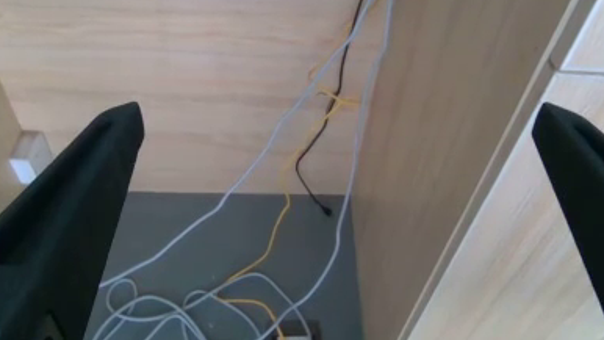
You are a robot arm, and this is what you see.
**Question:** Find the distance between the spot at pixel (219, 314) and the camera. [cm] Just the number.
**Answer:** 112.9

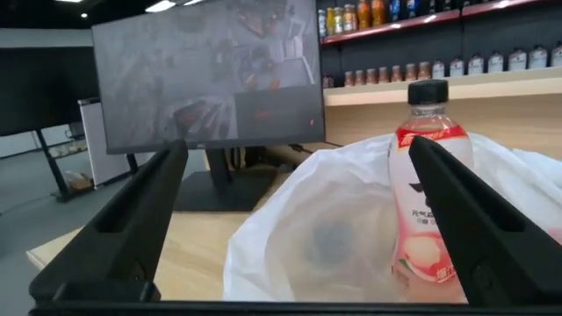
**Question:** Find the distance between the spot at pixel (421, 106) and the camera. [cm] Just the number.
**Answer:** 23.8

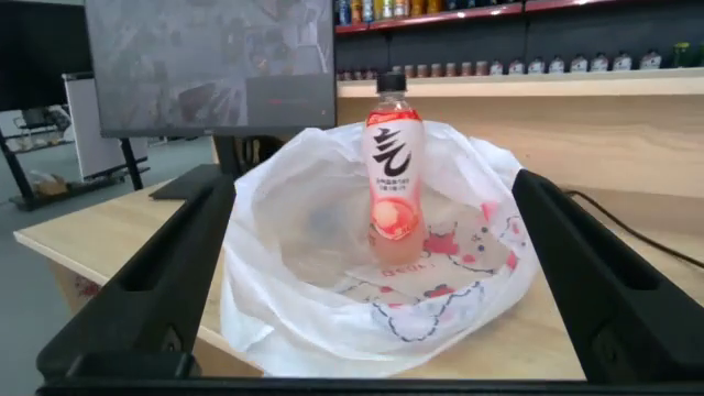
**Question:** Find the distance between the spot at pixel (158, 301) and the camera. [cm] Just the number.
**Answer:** 7.2

